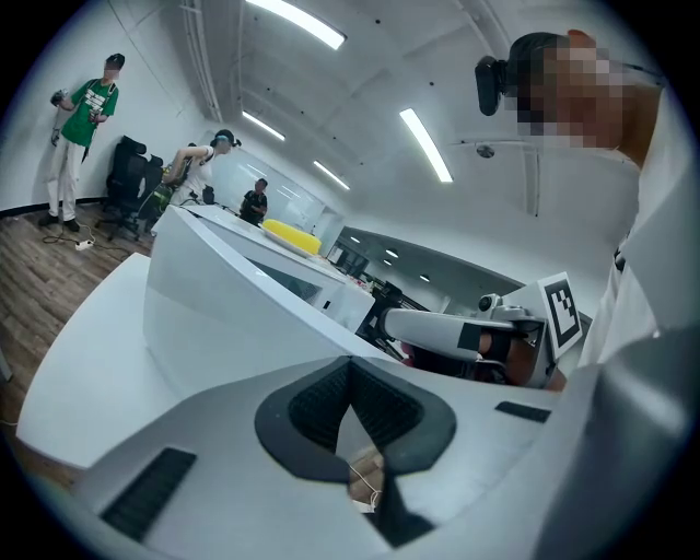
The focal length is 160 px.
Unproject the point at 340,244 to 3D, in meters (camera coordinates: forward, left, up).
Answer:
(5.783, 0.277, 1.199)

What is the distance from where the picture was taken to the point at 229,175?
357.9 centimetres

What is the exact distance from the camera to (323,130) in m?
3.396

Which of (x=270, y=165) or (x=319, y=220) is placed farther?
(x=319, y=220)

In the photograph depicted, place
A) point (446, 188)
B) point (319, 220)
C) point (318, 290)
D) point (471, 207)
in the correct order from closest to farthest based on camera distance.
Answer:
point (318, 290) < point (471, 207) < point (446, 188) < point (319, 220)

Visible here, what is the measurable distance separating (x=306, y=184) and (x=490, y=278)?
6.907m

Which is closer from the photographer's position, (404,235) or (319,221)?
(404,235)

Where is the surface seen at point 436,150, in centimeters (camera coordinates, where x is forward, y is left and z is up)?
(158.5, -108.4, 157.1)

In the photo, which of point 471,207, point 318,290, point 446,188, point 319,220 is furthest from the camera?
point 319,220

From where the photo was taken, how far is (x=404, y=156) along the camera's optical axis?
3.099 m

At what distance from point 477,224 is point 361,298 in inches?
137.39

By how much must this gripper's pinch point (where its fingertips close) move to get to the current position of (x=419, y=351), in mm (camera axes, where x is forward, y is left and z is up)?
(23, -55, -12)

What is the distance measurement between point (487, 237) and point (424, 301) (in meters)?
4.183

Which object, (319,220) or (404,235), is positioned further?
(319,220)

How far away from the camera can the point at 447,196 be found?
316.7cm

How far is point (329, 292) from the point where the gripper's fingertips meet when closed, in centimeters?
27.6

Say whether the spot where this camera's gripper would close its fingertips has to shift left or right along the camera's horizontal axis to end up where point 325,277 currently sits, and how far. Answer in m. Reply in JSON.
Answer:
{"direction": "left", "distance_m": 0.059}

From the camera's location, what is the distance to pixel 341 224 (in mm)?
5671

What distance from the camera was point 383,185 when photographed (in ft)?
15.374

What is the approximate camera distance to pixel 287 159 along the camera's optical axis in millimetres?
4175

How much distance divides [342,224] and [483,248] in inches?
172.20

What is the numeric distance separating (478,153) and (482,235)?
1.761m

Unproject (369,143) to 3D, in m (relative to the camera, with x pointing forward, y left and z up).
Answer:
(3.233, -0.484, 3.154)

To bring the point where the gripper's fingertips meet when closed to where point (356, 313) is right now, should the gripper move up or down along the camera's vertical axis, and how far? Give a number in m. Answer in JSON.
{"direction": "down", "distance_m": 0.035}

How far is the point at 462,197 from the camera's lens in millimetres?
2914

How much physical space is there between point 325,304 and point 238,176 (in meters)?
5.384

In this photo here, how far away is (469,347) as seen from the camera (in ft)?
0.309
